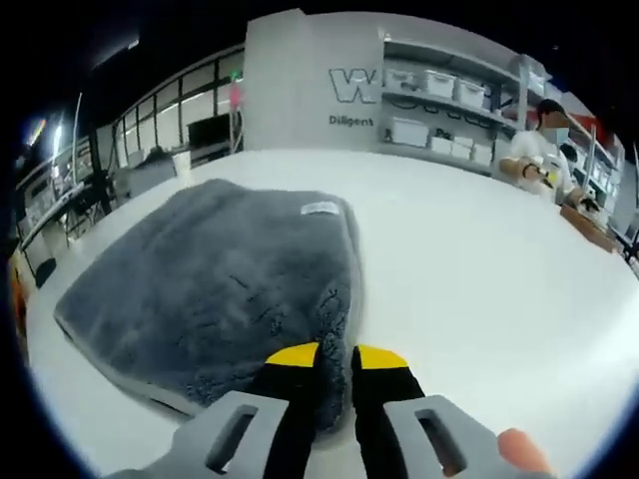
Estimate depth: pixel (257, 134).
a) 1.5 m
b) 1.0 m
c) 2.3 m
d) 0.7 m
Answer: c
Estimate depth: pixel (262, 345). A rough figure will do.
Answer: 0.1 m
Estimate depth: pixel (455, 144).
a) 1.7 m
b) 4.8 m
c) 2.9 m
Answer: a
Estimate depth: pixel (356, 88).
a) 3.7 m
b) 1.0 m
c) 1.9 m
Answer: c
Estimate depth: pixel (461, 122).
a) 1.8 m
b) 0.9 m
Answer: a
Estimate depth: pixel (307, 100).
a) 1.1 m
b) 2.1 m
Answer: b
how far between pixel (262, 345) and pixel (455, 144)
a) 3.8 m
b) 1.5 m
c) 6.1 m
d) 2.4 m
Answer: d
